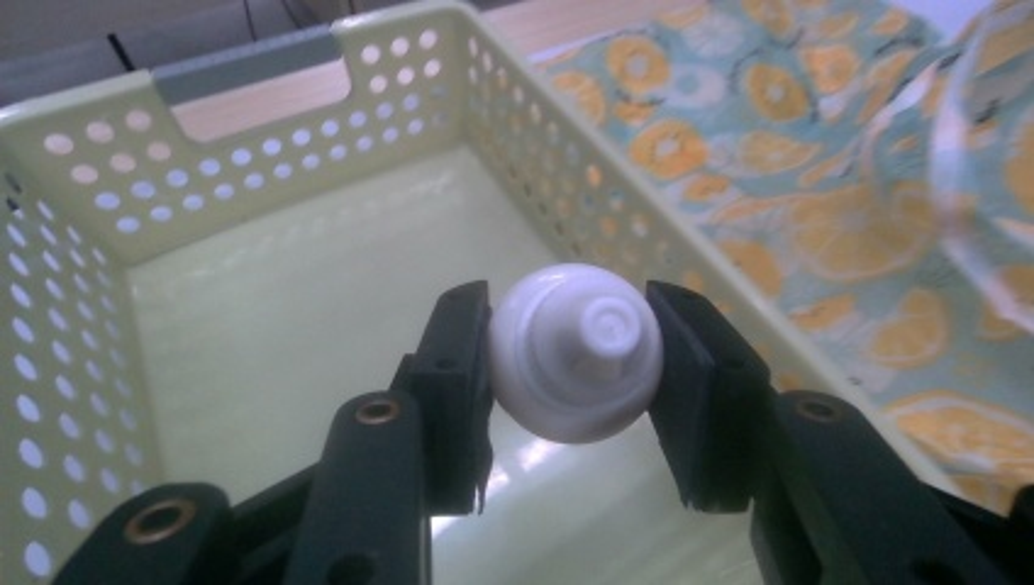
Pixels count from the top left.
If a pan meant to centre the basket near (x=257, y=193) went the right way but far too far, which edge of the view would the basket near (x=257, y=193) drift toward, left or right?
Right
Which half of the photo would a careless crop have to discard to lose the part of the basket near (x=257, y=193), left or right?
Left
